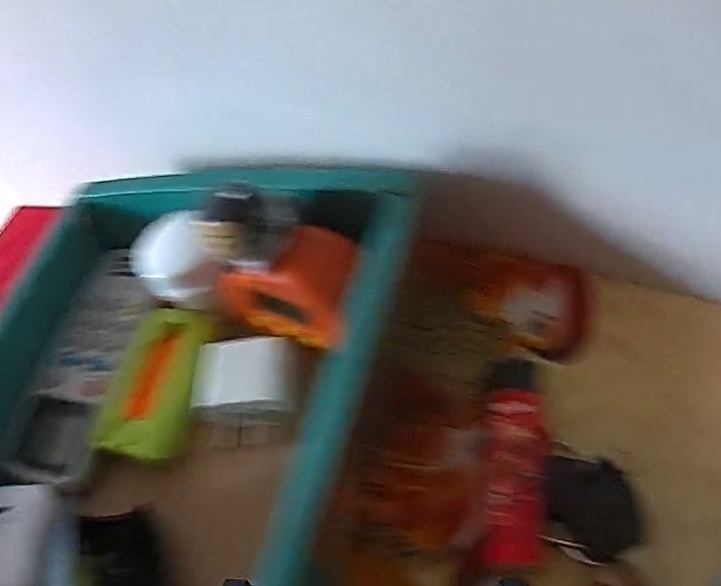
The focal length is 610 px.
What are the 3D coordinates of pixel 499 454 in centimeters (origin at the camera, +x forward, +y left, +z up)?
(20.6, -4.9, -5.6)

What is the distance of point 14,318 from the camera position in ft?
0.855

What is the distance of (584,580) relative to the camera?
0.592ft

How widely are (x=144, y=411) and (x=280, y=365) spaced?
0.062m

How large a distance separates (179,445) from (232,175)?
124mm

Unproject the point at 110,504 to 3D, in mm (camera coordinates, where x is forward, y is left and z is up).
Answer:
(235, 109, -86)

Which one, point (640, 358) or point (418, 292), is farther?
point (418, 292)

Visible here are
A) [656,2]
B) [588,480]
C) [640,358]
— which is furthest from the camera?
[640,358]

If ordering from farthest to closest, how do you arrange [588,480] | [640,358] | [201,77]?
[201,77] → [640,358] → [588,480]

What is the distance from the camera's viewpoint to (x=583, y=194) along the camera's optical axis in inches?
9.22

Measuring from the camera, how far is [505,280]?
267mm

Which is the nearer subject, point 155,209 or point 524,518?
point 524,518

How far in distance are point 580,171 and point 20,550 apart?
0.275 meters

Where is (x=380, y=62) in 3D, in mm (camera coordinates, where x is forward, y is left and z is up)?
(226, -7, 91)

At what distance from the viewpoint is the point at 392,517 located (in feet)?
0.690

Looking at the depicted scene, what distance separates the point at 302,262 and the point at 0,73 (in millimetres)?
236

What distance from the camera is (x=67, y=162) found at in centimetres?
35.2

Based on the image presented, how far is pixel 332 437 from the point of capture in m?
0.178

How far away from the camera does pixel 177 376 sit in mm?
252

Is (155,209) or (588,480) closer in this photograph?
(588,480)

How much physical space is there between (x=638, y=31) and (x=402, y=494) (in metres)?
0.186

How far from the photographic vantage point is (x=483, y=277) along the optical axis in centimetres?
27.1

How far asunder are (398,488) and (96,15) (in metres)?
0.252
